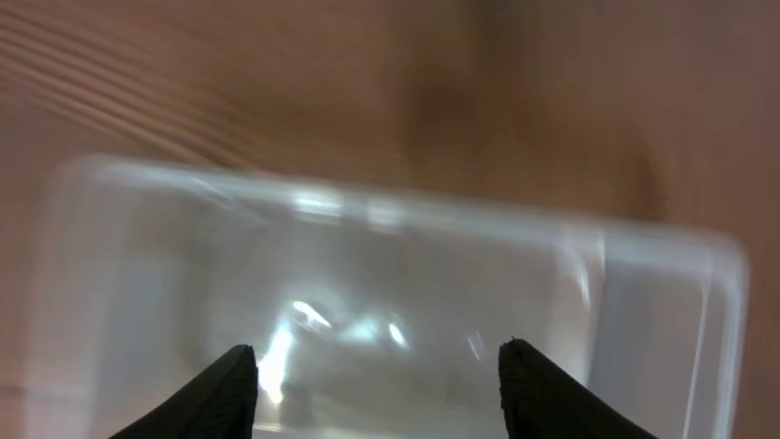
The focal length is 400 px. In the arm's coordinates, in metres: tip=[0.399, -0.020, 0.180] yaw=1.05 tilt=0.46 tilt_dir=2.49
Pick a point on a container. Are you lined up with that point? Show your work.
Container: at (374, 285)
Where the gripper would land: (374, 266)
Offset right in the picture ~ 0.000 m
Offset up in the picture ~ -0.014 m
Picture right, in the arm's axes = (cos(yaw), sin(yaw)) = (cos(1.05), sin(1.05)) = (0.498, 0.867)
Picture up, in the arm's axes = (-sin(yaw), cos(yaw)) = (-0.867, 0.498)
Move = offset right * picture right + offset up * picture up = 0.000 * (0.498, 0.867) + (-0.014) * (-0.867, 0.498) = (0.012, -0.007) m
Goal = tip + move = (0.399, -0.020) + (0.012, -0.007) = (0.411, -0.027) m
Length of the move = sqrt(0.012**2 + (-0.007)**2) = 0.014 m
Lined up (within 0.02 m)? 0.014 < 0.02, so yes
